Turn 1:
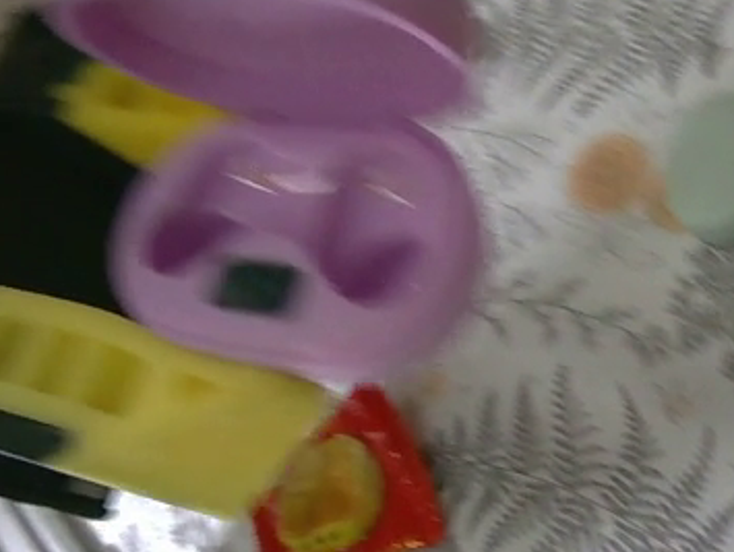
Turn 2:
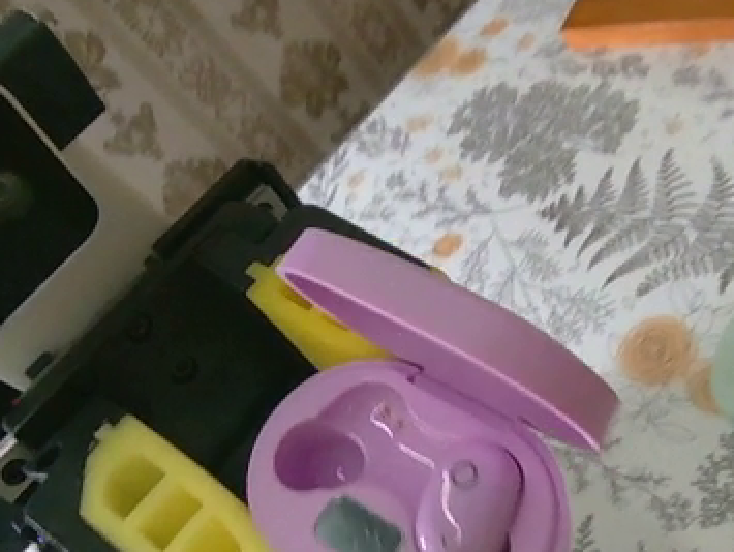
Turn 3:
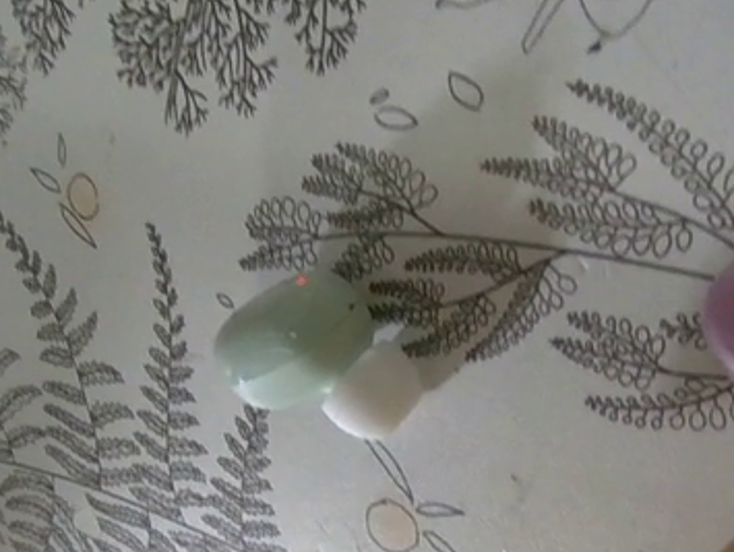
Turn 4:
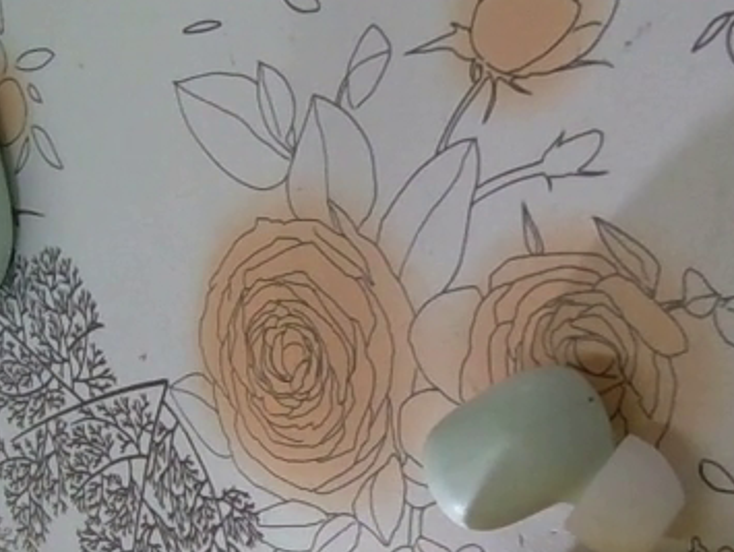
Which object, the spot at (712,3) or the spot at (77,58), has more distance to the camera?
the spot at (77,58)
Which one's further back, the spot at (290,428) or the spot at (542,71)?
the spot at (290,428)
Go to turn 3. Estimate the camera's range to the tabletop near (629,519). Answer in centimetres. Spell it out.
nine centimetres
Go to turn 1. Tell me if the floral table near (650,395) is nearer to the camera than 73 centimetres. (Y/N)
Y
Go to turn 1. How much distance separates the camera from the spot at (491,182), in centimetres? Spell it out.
forty-one centimetres
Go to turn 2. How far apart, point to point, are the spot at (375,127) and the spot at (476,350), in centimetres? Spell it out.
fifty-eight centimetres
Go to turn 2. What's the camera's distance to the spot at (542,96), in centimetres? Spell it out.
fifty-seven centimetres
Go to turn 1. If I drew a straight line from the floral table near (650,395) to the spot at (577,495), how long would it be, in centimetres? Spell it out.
five centimetres
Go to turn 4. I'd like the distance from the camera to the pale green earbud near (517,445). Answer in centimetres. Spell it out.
eight centimetres
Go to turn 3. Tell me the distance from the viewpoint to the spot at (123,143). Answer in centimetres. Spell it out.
thirteen centimetres
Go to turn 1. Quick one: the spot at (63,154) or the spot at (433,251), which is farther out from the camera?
the spot at (63,154)
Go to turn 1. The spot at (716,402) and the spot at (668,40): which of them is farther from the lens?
the spot at (668,40)
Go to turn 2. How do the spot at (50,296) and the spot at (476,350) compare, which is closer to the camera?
the spot at (476,350)
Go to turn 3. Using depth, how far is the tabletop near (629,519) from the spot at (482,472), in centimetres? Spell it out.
two centimetres
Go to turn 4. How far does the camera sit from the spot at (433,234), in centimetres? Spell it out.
ten centimetres
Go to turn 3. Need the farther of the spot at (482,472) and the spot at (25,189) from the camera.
the spot at (25,189)
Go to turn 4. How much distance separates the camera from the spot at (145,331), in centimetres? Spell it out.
fourteen centimetres
